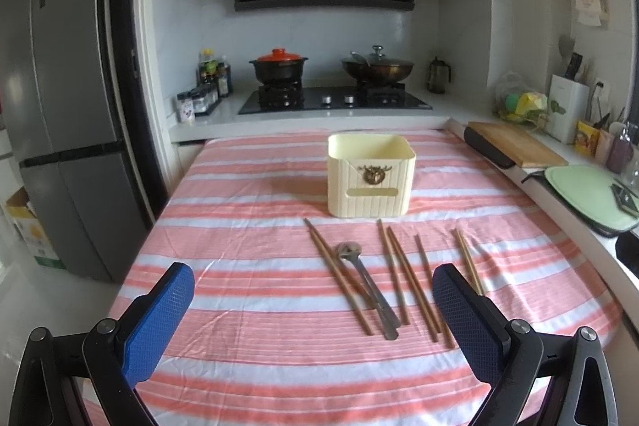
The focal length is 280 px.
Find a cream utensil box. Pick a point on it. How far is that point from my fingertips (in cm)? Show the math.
Where the fingertips would meet: pixel (311, 258), depth ~ 13.1 cm
Cream utensil box: pixel (369, 168), depth ~ 48.3 cm
Ahead = object depth - fingertip depth = 48.3 - 13.1 = 35.2 cm
Right of the fingertips ~ 9.9 cm
Down from the fingertips ~ -6.4 cm
Total distance = sqrt(ahead**2 + right**2 + down**2) = sqrt(35.2**2 + 9.9**2 + (-6.4)**2) = 37.1 cm
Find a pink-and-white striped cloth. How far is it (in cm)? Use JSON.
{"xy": [269, 351], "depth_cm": 30.1}
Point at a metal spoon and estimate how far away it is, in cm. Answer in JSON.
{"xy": [349, 250], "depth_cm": 45.5}
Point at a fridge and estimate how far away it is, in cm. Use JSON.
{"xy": [91, 221], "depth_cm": 100.6}
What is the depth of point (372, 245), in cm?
47.0
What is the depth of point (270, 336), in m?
0.322
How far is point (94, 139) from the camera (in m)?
0.832
